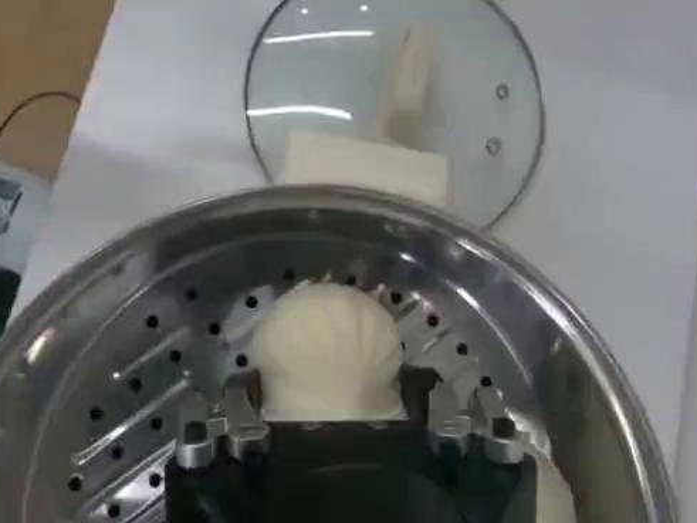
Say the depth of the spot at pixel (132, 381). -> ~0.236 meters.
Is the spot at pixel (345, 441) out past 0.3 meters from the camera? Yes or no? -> No.
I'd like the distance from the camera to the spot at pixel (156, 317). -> ~0.240 meters.
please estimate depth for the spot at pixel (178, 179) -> ~0.410 meters.
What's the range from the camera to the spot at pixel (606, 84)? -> ~0.481 meters.
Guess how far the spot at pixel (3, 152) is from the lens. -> ~1.088 meters.
